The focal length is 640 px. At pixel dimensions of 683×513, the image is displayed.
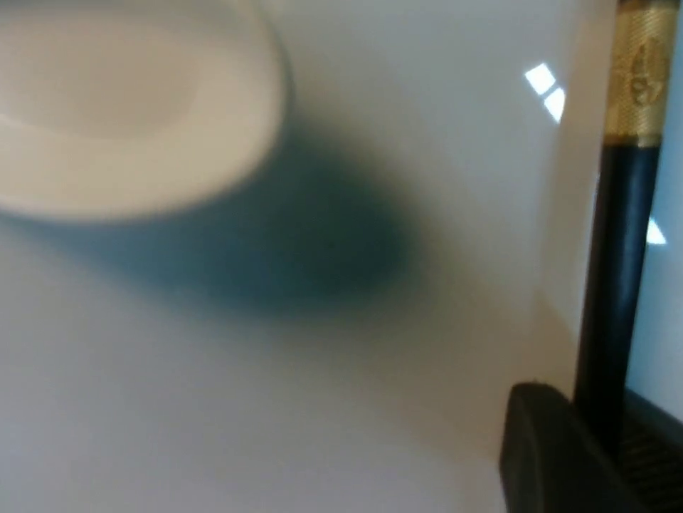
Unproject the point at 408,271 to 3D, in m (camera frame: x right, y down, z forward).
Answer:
(0.012, 0.003, 0.114)

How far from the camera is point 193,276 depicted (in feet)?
0.375

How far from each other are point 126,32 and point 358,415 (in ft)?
0.257

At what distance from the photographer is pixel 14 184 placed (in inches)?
4.25

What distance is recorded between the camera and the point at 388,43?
0.334 feet

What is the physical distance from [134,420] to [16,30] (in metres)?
0.071

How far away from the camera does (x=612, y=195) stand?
0.096 m

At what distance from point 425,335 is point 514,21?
55 millimetres

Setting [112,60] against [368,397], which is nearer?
[112,60]

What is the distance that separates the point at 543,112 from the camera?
10.6 centimetres

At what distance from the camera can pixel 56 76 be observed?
103 millimetres

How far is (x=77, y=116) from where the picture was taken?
0.105 m

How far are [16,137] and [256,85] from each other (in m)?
0.041

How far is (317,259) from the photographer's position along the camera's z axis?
11.3 cm

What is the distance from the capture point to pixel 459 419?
0.124 m

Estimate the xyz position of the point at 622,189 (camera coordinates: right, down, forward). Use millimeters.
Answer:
(41, -10, 95)

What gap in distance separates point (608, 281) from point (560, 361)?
0.092 ft

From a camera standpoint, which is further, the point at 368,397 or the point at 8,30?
the point at 368,397

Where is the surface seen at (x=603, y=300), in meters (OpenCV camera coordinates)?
(0.040, 0.007, 0.098)
